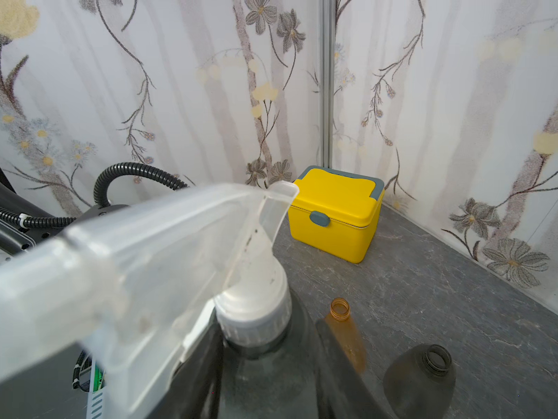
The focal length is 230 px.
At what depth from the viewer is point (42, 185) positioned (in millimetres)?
541

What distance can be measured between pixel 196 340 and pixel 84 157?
2.227 ft

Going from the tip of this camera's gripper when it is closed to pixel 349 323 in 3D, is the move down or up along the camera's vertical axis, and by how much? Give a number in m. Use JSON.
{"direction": "down", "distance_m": 0.109}

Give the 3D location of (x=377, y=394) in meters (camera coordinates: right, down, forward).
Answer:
(0.165, 0.291, 0.421)

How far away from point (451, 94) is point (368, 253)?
0.38 metres

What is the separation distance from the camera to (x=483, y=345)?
459 mm

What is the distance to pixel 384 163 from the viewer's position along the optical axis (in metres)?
0.75

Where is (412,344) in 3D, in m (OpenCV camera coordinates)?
(0.250, 0.237, 0.471)

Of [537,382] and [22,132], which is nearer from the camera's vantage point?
[537,382]

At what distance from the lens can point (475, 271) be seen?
0.57 m

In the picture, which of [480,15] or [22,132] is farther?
[22,132]

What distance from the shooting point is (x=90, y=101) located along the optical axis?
1.686 ft

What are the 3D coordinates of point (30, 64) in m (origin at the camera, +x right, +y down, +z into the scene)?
(-0.506, -0.275, 0.440)

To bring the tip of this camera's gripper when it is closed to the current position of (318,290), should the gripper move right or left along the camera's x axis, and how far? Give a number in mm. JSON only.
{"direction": "right", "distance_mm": 97}

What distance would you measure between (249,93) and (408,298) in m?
0.64

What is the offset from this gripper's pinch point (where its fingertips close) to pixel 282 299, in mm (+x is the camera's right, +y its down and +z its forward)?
(7, -18, -7)

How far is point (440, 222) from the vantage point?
2.166 ft

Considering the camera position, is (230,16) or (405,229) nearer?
(230,16)

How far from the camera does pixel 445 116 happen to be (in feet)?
1.82

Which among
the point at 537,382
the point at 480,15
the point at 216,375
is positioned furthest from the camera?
the point at 480,15

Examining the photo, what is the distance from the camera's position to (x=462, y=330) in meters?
0.48

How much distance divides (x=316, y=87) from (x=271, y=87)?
0.17 m

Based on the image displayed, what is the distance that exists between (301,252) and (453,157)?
0.42m

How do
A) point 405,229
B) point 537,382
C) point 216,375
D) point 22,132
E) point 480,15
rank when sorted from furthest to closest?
point 405,229
point 22,132
point 480,15
point 537,382
point 216,375

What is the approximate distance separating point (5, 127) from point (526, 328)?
1107 millimetres

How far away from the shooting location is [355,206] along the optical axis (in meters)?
0.54

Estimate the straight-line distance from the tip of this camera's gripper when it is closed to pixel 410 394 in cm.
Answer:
36.6
